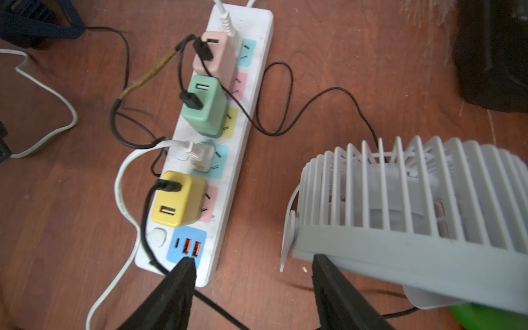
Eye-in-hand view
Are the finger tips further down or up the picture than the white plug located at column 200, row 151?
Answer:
down
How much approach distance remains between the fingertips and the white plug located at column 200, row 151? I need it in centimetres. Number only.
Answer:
9.6
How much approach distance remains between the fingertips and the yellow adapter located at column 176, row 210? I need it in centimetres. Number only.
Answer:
5.1
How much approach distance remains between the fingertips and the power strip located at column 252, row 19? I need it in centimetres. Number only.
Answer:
21.3
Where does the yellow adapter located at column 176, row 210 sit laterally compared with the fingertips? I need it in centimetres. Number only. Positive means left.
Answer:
+6.4
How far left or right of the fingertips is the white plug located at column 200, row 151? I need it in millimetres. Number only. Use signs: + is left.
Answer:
+55
